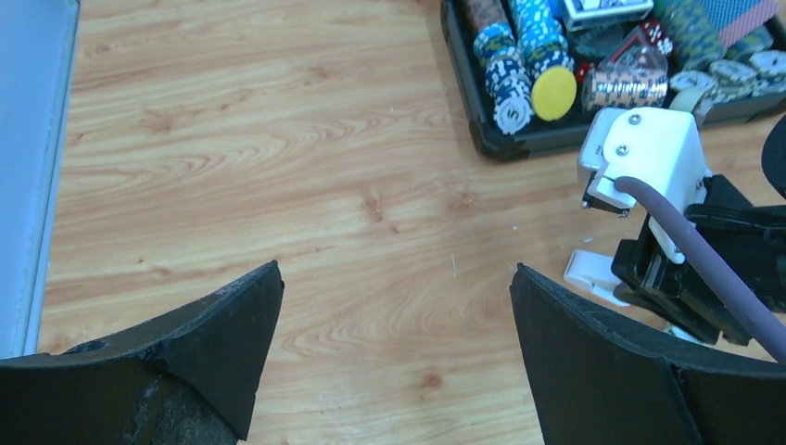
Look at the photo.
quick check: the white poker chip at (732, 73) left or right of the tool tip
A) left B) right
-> B
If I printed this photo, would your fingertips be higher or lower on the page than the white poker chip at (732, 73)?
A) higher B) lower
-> B
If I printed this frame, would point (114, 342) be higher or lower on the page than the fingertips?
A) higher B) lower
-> B
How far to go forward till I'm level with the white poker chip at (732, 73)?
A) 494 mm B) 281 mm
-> B
